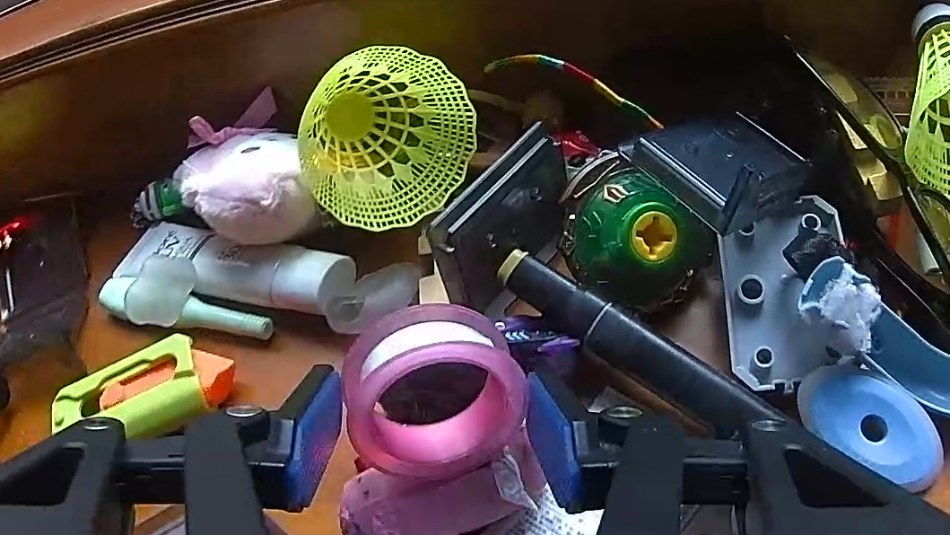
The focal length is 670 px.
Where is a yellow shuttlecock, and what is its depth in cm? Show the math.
Location: (390, 122)
Endpoints: (356, 226), (415, 51)
Apparent span = √((415 − 356)² + (226 − 51)²) = 185 px
Real span ≈ 6.3 cm
Depth = focal length × real span / apparent span = 670 × 6.3 / 185 = 22.8 cm
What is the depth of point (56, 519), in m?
0.06
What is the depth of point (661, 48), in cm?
24.8
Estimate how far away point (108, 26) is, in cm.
29.0
